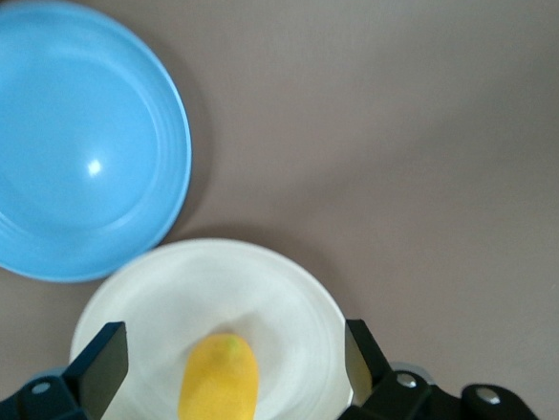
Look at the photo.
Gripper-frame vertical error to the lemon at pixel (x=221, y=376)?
0.077 m down.
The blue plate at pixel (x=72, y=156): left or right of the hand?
Left.
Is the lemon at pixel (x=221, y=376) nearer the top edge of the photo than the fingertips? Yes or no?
No.
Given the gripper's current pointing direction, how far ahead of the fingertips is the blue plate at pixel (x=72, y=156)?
0.123 m.
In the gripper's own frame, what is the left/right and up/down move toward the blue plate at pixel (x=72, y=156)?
0.129 m left / 0.073 m up.
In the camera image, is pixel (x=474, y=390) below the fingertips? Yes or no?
Yes.
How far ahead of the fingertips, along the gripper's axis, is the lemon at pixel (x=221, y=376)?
0.081 m.
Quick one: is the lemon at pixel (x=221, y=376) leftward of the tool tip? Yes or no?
Yes.
